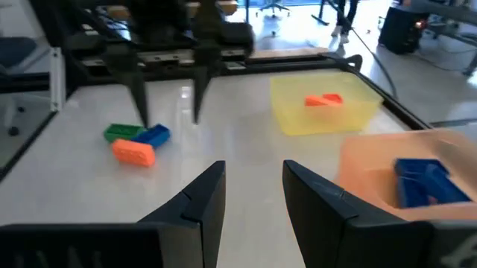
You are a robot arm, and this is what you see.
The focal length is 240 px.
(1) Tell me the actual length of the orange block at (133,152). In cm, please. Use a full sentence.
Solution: The overall length of the orange block at (133,152) works out to 7.0 cm.
